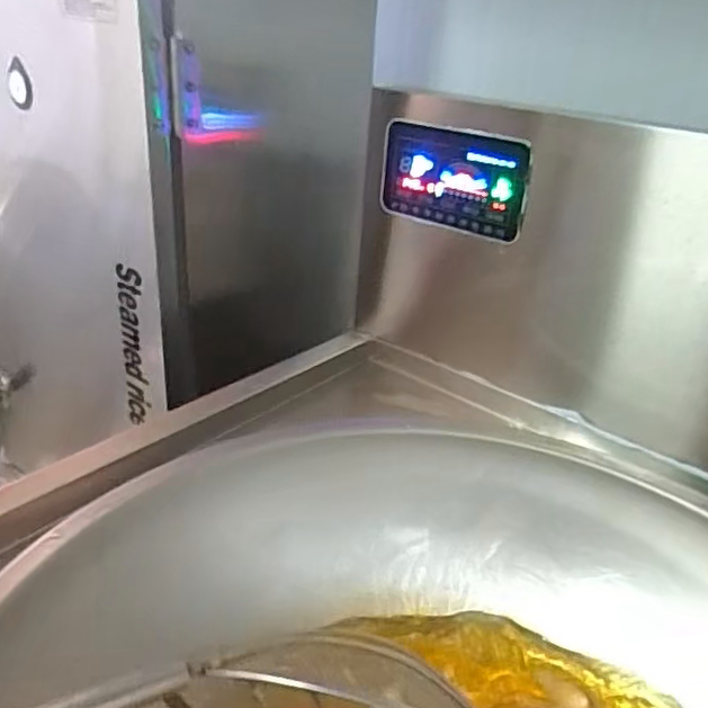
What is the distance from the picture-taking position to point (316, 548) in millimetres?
835

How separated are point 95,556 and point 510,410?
0.599 m

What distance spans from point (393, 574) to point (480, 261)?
66.4cm

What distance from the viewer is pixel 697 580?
749 millimetres

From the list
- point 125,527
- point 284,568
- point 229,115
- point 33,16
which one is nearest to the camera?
point 125,527

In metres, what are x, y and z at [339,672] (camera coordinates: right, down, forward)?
(-0.011, 0.231, 0.502)

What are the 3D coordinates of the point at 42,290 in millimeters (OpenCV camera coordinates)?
(-847, -171, 1847)

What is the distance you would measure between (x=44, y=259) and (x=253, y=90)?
91.3 cm

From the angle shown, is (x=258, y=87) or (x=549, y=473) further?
(x=258, y=87)

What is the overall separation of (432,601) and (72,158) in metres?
1.295

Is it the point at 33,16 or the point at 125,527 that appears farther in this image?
the point at 33,16

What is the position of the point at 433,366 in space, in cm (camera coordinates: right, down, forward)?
(12.4, 1.9, 106.3)

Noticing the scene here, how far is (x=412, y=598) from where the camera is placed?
84.3cm

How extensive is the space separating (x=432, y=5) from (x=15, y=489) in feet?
3.548

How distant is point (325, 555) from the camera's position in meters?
0.838

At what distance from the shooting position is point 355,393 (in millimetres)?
1061

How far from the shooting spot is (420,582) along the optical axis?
0.844 m

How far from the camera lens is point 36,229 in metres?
1.749

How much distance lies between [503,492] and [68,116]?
45.82 inches

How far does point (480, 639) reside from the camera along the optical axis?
2.660ft

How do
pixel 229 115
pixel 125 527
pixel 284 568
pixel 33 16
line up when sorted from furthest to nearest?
pixel 229 115 > pixel 33 16 > pixel 284 568 > pixel 125 527

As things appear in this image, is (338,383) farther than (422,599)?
Yes

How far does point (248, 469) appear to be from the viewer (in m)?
0.818
